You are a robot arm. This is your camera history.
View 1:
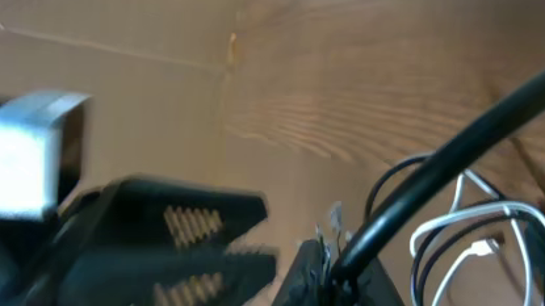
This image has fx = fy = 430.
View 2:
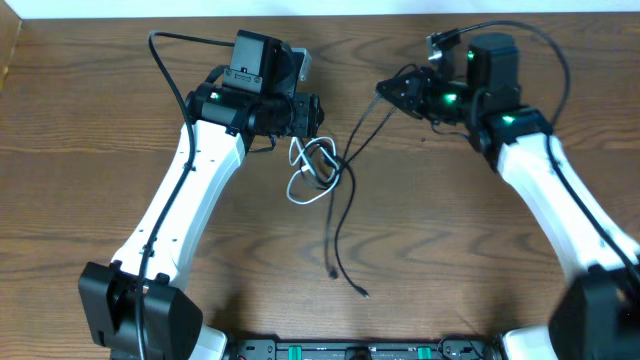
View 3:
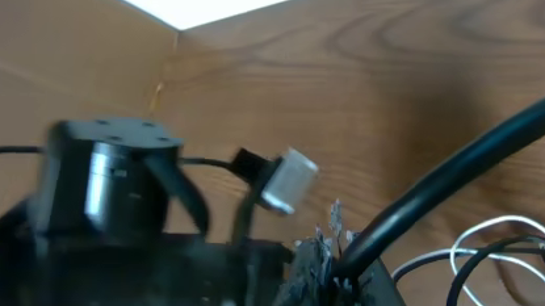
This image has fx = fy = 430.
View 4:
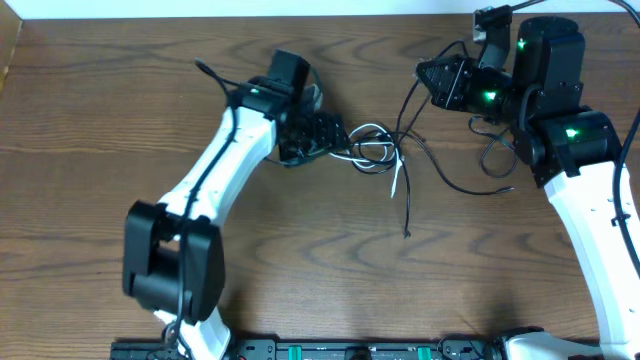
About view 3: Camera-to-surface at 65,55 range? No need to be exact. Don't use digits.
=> Eighty-nine centimetres
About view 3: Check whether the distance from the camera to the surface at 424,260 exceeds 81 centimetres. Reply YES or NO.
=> NO
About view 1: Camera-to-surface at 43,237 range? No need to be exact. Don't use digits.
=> Twenty-one centimetres
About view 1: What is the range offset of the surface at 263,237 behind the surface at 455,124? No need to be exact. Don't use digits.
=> Thirty-four centimetres
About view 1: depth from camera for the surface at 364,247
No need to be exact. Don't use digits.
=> Eight centimetres
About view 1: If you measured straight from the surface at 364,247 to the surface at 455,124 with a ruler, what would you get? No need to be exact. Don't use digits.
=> Thirty-two centimetres
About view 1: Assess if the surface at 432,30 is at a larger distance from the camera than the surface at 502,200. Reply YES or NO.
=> YES
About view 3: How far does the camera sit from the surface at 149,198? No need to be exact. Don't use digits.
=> Twenty-five centimetres
